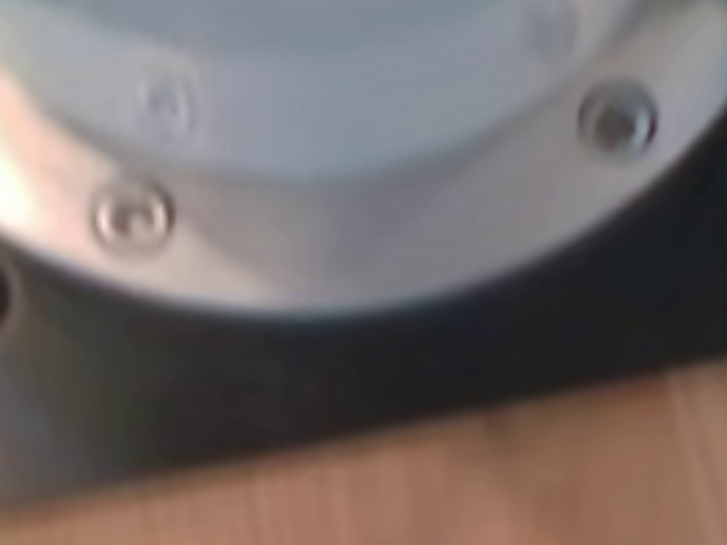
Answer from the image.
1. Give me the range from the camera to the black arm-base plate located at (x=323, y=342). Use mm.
180 mm
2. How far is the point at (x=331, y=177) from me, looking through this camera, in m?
0.154 m
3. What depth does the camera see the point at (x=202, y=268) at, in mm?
178 mm
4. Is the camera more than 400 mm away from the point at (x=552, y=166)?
nope
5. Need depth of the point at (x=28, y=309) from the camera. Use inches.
7.5 in
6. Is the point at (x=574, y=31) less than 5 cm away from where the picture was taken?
nope
